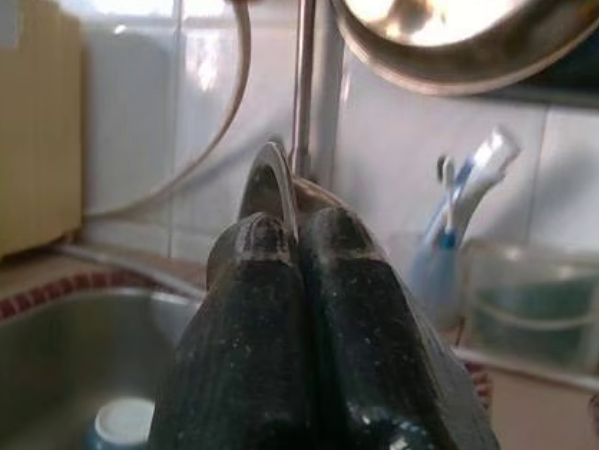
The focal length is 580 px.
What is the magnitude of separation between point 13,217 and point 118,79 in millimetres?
209

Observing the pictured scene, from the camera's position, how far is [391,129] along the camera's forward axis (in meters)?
0.571

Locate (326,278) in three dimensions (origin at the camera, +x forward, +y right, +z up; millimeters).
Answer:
(70, 3, -6)

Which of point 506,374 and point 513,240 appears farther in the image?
point 513,240

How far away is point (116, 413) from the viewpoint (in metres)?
0.468

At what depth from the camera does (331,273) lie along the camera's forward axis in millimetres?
71

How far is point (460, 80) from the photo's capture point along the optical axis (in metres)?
0.498

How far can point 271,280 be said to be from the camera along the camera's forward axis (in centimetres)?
6.9

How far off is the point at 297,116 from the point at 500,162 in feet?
0.647

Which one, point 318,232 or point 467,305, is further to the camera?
point 467,305

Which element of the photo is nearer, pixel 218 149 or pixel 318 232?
pixel 318 232

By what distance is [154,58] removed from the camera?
0.650 metres

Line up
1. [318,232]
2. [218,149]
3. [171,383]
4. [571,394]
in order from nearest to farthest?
[171,383] < [318,232] < [571,394] < [218,149]

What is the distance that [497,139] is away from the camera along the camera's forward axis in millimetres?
464

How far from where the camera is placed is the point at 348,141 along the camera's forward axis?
0.587 m

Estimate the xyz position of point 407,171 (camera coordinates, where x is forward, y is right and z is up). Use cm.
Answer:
(57.3, 10.4, 5.3)

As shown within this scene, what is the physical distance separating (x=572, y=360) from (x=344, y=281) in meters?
0.437

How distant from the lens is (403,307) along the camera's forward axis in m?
0.066

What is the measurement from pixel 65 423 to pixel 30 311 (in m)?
0.123

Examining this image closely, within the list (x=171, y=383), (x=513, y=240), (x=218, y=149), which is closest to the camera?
(x=171, y=383)

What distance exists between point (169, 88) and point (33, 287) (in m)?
0.266

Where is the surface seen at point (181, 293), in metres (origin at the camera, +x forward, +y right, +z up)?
(0.589, -0.123, -0.070)

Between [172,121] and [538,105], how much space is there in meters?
0.378
